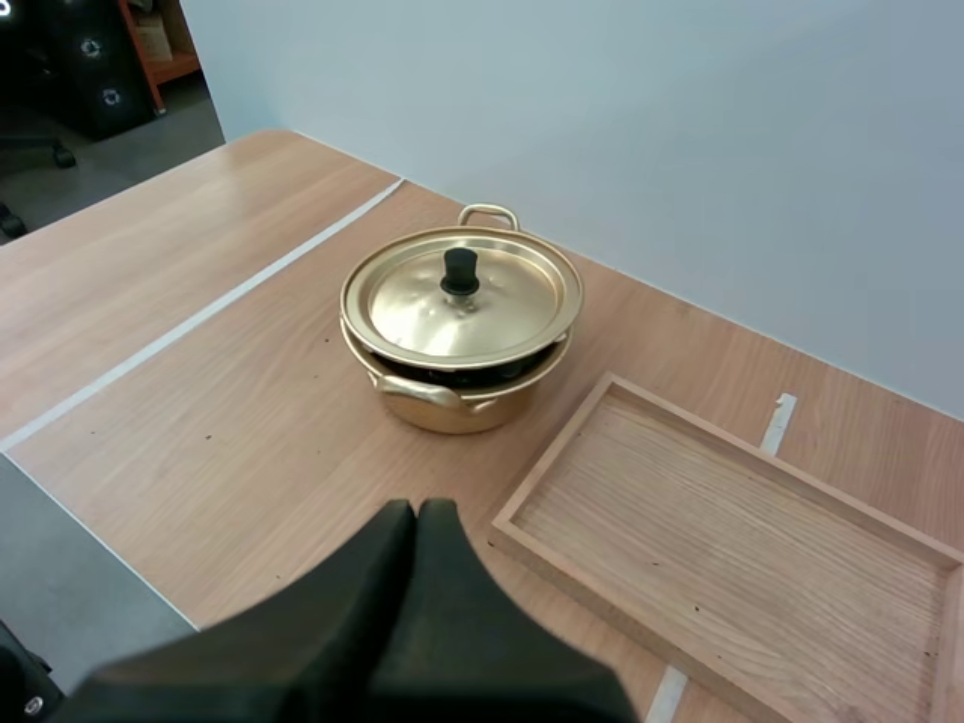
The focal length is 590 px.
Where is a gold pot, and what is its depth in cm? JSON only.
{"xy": [460, 315], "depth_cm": 40.1}
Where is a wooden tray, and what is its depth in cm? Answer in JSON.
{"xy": [799, 601], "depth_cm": 35.2}
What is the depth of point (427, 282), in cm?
42.5
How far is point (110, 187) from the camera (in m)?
1.836
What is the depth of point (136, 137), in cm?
204.6
